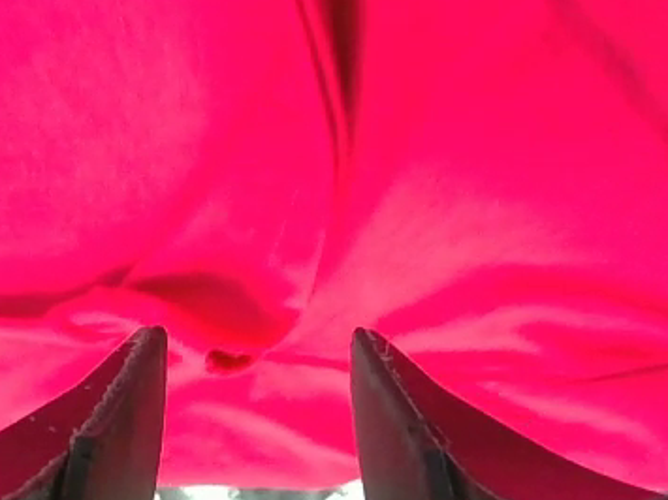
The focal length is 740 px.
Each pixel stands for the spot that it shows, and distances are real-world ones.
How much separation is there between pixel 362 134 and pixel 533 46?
4.6 cm

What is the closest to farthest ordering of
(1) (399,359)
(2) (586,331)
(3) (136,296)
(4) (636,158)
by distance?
(1) (399,359) < (4) (636,158) < (2) (586,331) < (3) (136,296)

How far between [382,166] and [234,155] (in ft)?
0.139

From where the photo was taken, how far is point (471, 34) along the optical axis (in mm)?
174

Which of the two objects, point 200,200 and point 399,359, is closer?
point 399,359

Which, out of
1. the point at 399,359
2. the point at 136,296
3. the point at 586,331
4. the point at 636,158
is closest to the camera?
the point at 399,359

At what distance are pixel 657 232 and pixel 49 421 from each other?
149 mm

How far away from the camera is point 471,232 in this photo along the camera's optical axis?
7.77 inches

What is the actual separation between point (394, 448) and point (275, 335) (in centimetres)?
12.1

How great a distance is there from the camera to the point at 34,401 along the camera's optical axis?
0.279 metres

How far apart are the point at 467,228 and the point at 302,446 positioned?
93 mm

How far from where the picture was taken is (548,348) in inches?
8.07

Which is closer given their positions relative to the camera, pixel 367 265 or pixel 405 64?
pixel 405 64

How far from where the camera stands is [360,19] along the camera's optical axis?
179mm

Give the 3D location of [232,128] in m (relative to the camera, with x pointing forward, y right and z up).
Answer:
(0.202, -0.028, 0.033)

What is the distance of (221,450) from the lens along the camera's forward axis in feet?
0.814

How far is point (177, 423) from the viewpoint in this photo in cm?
25.4

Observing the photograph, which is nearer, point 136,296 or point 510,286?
point 510,286

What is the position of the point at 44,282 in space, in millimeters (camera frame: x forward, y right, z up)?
(248, -101, -12)

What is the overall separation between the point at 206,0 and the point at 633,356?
0.145 meters

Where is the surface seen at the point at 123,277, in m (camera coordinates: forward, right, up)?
(0.238, -0.069, -0.009)

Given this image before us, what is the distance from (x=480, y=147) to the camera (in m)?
0.186

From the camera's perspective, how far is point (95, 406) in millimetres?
99
